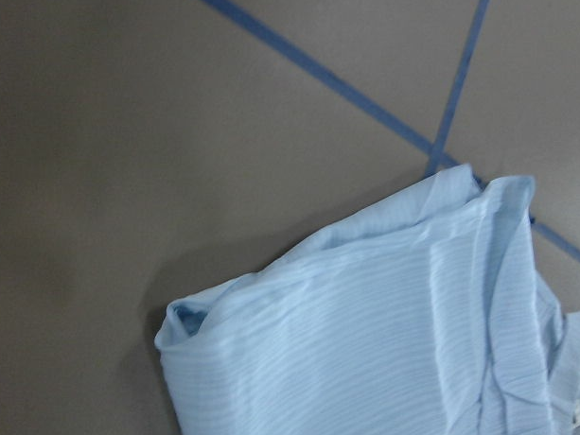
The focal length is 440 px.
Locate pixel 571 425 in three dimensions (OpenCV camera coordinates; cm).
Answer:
(25.4, 18.7, 39.3)

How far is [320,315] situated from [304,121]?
0.374 ft

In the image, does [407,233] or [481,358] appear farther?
[481,358]

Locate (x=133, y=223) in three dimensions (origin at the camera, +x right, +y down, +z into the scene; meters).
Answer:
(-0.076, 0.003, 0.214)

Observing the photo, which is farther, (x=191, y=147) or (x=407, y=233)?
(x=407, y=233)

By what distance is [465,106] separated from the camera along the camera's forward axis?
0.326 m

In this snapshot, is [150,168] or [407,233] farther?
[407,233]

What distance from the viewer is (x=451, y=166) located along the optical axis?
32.0 cm

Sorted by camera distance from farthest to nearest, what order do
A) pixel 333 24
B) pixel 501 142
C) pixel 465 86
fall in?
1. pixel 501 142
2. pixel 465 86
3. pixel 333 24

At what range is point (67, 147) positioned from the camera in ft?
0.654

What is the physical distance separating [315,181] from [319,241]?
1.45 inches

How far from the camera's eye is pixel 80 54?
0.659 feet

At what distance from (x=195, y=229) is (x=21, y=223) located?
0.078 meters

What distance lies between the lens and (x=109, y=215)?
208 mm

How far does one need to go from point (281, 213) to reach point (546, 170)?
0.260 m

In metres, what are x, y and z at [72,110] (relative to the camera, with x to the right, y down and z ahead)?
(-0.099, -0.049, 0.200)

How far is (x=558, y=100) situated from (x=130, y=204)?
371mm

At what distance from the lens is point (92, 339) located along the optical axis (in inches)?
8.11

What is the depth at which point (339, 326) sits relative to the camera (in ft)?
0.872

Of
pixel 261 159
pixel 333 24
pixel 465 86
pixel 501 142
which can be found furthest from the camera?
pixel 501 142

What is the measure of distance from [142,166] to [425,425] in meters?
0.247

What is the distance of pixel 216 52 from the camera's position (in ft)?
0.761

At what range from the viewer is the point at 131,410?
0.705ft
